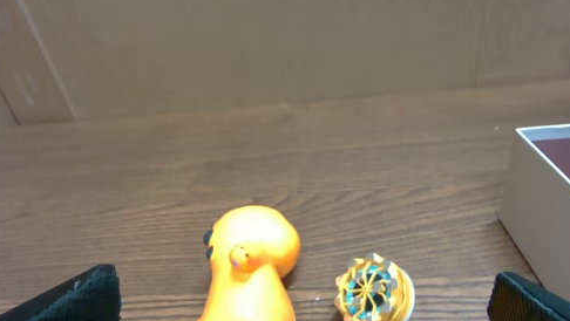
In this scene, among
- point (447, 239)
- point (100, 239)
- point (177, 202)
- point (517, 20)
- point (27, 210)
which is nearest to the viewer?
point (447, 239)

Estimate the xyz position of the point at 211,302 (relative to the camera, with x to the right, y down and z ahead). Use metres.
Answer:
(-0.042, 0.083, 0.226)

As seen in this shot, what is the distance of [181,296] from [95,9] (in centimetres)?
45.5

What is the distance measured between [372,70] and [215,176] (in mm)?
292

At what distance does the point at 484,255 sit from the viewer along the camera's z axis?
0.978 feet

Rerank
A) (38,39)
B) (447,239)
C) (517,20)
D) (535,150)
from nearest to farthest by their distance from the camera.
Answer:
(535,150) < (447,239) < (517,20) < (38,39)

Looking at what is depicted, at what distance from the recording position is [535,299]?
76 mm

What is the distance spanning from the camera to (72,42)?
59.1 centimetres

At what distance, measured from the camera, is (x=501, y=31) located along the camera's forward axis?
52.8cm

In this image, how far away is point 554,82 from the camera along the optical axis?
547mm

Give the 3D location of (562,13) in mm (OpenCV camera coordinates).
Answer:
(396, -210, 509)

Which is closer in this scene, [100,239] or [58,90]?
[100,239]

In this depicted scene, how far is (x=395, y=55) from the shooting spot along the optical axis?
0.559 metres

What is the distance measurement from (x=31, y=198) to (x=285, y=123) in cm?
32.9

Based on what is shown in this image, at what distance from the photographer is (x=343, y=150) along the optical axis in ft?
1.528

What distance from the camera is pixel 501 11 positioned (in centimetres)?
51.4

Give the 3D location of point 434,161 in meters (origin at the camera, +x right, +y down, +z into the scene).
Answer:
(0.169, 0.001, 0.419)

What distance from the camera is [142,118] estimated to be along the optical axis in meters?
0.633

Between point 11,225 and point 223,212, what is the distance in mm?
236

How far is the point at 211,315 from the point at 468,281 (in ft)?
0.624

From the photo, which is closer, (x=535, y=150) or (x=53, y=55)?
(x=535, y=150)

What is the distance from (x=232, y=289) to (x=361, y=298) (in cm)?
8.5
